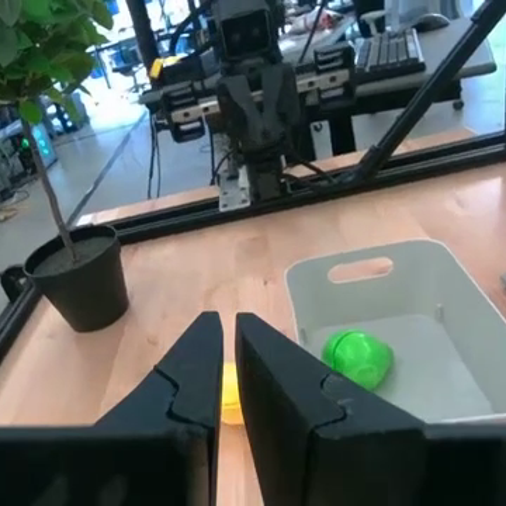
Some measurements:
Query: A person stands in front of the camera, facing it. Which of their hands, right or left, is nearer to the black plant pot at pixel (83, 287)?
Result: Right.
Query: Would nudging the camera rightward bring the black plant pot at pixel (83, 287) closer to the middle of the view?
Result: No.
